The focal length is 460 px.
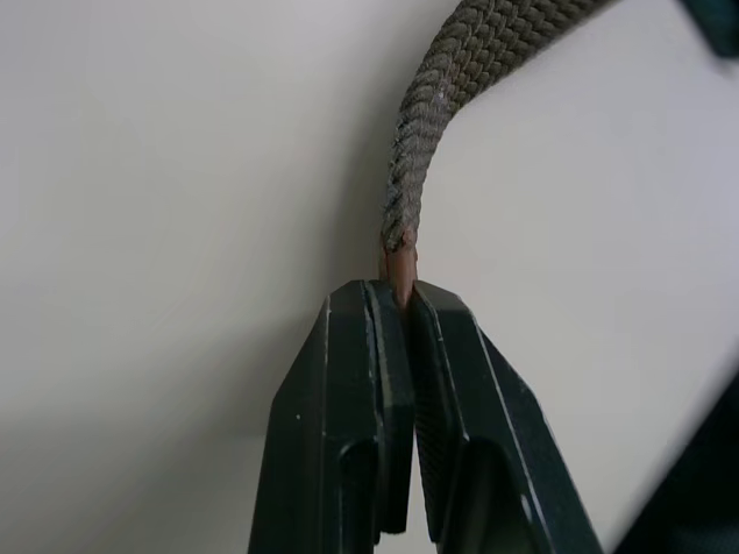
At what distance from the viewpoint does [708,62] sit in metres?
0.19

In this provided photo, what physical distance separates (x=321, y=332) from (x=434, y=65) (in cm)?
6.3

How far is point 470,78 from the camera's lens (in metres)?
0.11

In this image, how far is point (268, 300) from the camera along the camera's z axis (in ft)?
0.33

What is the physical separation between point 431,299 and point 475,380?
0.02m

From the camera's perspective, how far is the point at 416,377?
0.07 meters

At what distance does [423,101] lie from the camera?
92 millimetres

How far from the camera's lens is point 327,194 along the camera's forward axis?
10.7 centimetres

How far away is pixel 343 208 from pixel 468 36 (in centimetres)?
4.7

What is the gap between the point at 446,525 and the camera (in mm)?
63

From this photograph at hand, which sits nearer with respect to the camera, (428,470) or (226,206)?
(428,470)

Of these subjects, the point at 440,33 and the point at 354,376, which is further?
the point at 440,33

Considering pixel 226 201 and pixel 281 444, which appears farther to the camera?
pixel 226 201

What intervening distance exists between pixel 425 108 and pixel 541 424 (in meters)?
0.06

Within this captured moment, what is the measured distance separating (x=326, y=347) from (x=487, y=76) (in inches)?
3.27

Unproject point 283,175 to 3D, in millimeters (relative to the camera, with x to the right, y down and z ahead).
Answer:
(-20, -23, 104)

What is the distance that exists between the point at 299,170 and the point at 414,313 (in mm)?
48

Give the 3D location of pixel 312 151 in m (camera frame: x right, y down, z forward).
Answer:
(-0.013, -0.029, 0.107)

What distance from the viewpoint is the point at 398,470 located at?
0.06m

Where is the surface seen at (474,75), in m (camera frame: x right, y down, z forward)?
(0.025, -0.048, 0.108)

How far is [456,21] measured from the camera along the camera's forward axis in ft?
0.32
